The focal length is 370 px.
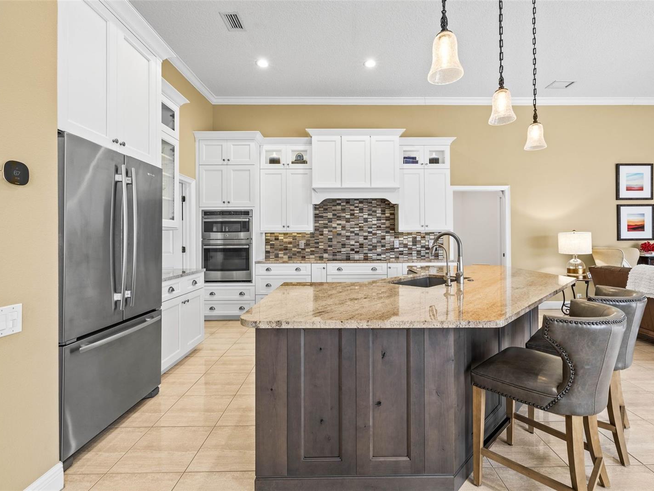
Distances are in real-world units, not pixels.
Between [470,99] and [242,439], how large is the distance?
18.0ft

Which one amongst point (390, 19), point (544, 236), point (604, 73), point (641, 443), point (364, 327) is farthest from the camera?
point (544, 236)

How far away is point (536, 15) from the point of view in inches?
137

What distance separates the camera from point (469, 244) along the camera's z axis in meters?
7.06

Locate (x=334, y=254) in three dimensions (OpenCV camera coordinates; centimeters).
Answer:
(12, 13, 564)

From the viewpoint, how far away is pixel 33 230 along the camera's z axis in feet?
5.71

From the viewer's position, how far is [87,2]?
217cm

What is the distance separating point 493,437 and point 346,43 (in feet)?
12.9

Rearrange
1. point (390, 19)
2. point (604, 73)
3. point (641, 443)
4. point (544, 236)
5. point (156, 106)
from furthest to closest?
point (544, 236), point (604, 73), point (390, 19), point (156, 106), point (641, 443)

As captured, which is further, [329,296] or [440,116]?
[440,116]

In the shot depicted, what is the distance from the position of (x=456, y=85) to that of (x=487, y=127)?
938 millimetres

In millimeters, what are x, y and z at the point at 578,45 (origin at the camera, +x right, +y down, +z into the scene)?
(2832, -2250, 4013)

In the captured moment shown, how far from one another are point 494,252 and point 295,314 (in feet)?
20.9

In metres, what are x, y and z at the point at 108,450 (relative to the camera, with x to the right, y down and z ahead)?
(-1.26, 1.19, 2.19)

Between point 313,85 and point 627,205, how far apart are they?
5.23 metres

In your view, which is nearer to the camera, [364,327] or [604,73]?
[364,327]

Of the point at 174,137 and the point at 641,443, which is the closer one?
the point at 641,443

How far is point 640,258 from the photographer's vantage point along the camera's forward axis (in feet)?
17.4

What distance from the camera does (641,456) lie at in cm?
196

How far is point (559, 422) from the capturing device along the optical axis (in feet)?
7.78

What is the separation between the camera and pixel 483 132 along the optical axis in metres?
5.63

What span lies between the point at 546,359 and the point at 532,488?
62cm

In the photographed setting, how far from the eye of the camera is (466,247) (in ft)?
23.2
